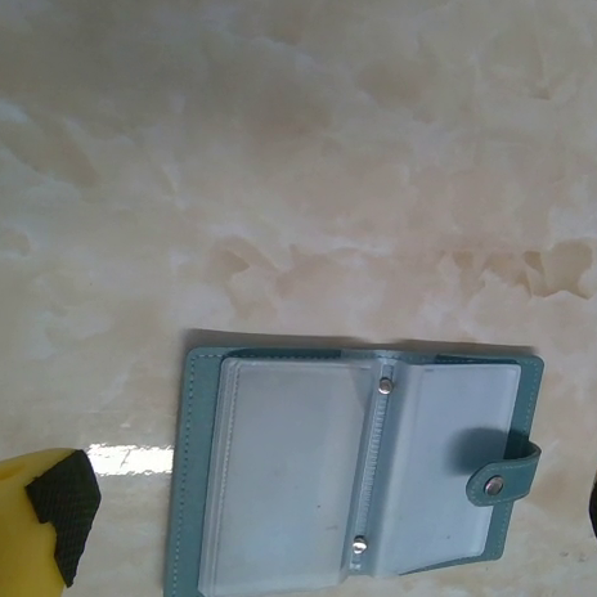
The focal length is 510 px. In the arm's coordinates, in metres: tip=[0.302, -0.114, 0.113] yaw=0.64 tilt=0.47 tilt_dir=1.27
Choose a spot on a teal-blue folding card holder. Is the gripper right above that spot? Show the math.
Teal-blue folding card holder: at (321, 481)
Spot straight below the gripper: (239, 344)
Error right in the picture ≈ 0.029 m
Error up in the picture ≈ -0.058 m
Picture right, in the arm's axes = (cos(yaw), sin(yaw)) = (cos(0.64), sin(0.64)) = (0.802, 0.597)
Picture up, in the arm's axes = (-sin(yaw), cos(yaw)) = (-0.597, 0.802)
Move = error right × picture right + error up × picture up = 0.029 × (0.802, 0.597) + (-0.058) × (-0.597, 0.802) = (0.058, -0.029) m
Goal = tip + move = (0.302, -0.114) + (0.058, -0.029) = (0.360, -0.143) m
Length of the move = √(0.058² + (-0.029)²) = 0.065 m
Lined up (within 0.02 m)? 0.065 ≥ 0.02, so no
